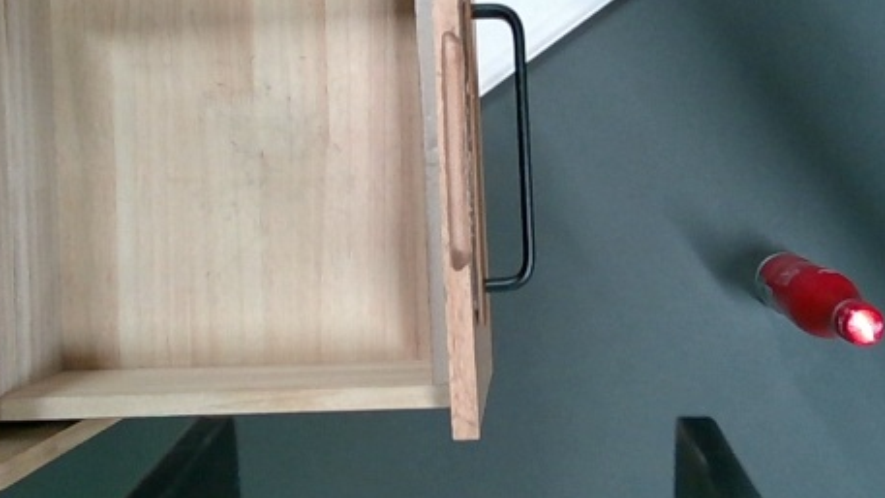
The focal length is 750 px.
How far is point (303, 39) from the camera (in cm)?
50.3
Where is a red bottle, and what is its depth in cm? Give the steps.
Position in the image: (806, 291)
Edge pixels: (807, 329), (836, 272)
Span in the image = √((836 - 807)² + (329 - 272)²) = 64 px
Actual span ≈ 4.8 cm
Depth = focal length · actual span / span in the image = 750 · 4.8 / 64 = 56.2 cm
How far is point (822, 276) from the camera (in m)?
0.57
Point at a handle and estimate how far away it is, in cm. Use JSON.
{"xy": [483, 10], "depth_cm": 43.4}
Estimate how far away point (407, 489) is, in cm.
71.1
